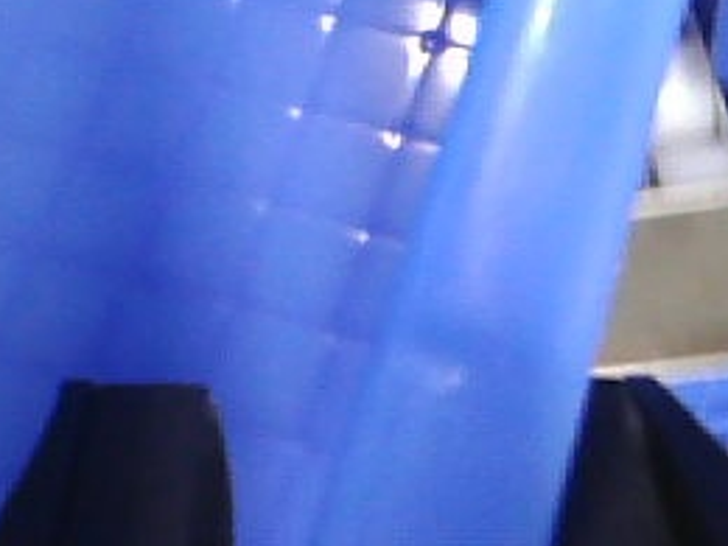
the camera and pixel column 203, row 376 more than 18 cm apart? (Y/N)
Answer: Y
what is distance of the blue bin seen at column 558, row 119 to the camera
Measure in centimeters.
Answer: 12.0 cm
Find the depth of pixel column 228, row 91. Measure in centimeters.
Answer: 28.7 cm
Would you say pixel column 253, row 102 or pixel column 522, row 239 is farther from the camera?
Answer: pixel column 253, row 102
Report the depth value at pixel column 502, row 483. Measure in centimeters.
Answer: 10.1 cm
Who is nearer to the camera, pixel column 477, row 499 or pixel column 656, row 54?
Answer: pixel column 477, row 499
